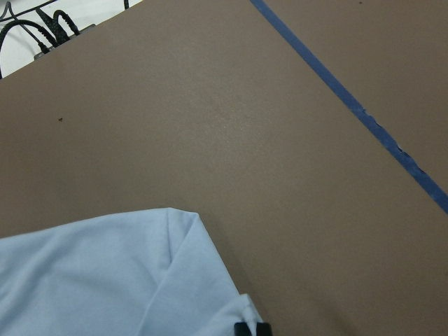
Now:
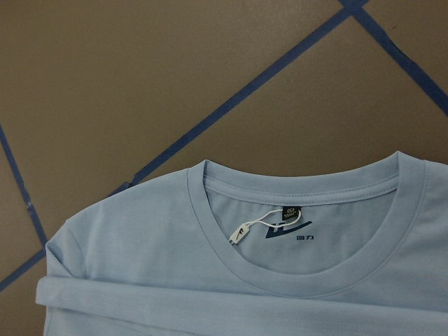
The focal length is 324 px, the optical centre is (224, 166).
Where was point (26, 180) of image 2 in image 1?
out of view
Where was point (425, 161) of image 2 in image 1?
out of view
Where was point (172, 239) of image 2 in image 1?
out of view
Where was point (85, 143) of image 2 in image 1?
out of view
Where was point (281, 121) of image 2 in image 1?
out of view
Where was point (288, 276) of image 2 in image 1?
out of view
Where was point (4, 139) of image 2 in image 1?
out of view
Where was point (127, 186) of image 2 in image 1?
out of view
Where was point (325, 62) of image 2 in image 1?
out of view
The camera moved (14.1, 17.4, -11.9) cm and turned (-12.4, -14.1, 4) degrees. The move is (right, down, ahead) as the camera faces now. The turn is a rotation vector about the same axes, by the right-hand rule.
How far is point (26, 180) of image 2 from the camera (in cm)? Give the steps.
In image 1: out of view, so can't triangulate
Depth: about 38.4 cm
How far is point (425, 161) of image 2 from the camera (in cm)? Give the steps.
In image 1: out of view, so can't triangulate
Depth: about 23.9 cm
